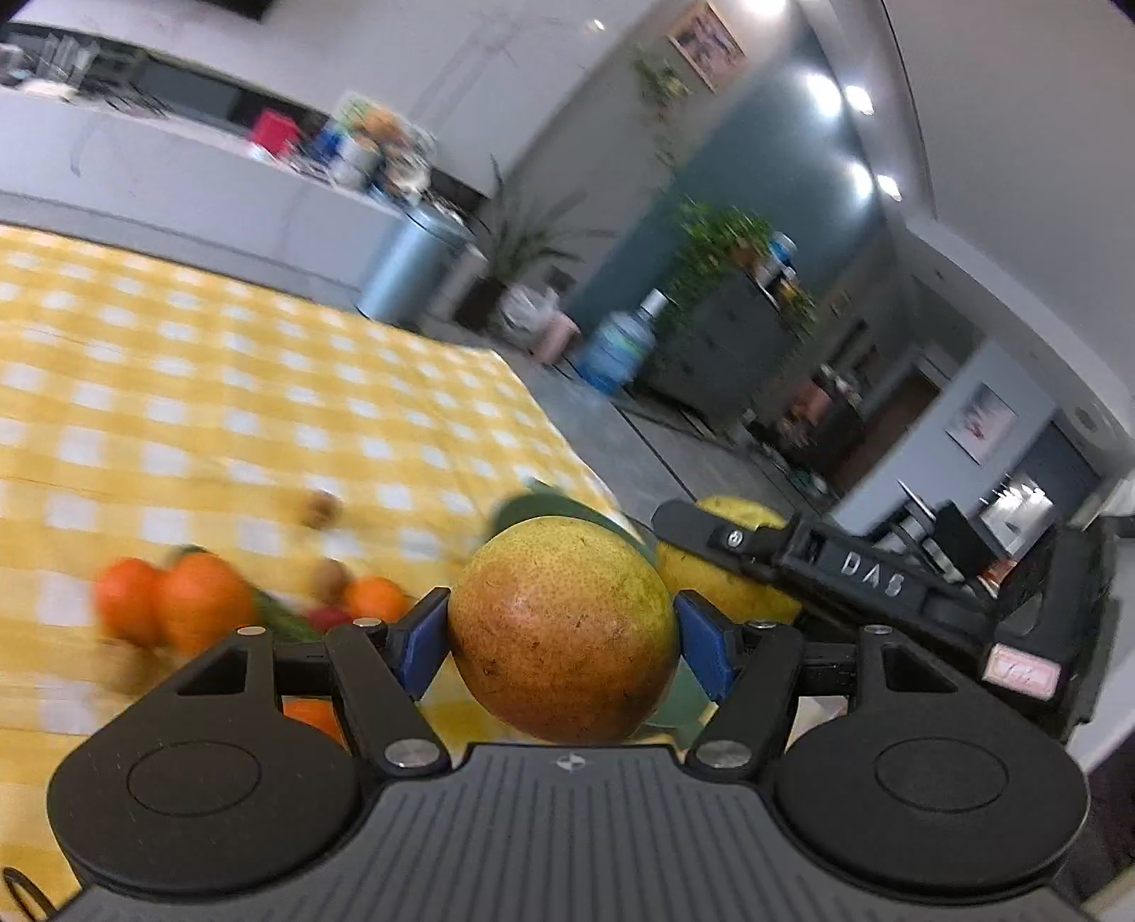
From the camera's view, to catch the brownish fruit located at <561, 619> before it topples sideways into the orange located at <203, 596>, put the support on its left or right side?
A) left
B) right
A
If you cut the photo vertically between the brownish fruit located at <561, 619> and the orange located at <203, 596>, would the orange located at <203, 596> be on the right-hand piece?
A) no
B) yes
A
If the camera turned away from the yellow checked cloth located at <175, 405> by mistake, from which edge of the view would the yellow checked cloth located at <175, 405> leave, right or left?
A) right
B) left
B
